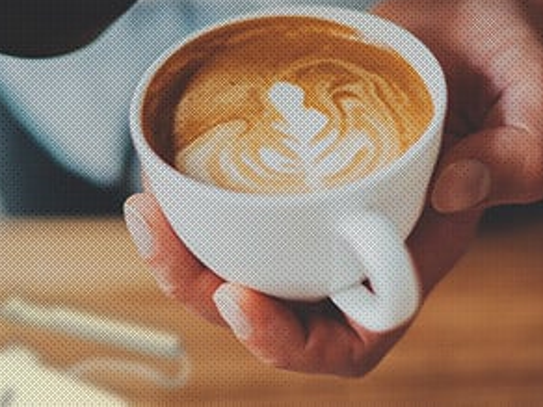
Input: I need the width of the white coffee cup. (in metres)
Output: About 0.094 meters.
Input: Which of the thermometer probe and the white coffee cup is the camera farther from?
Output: The thermometer probe, I'd say.
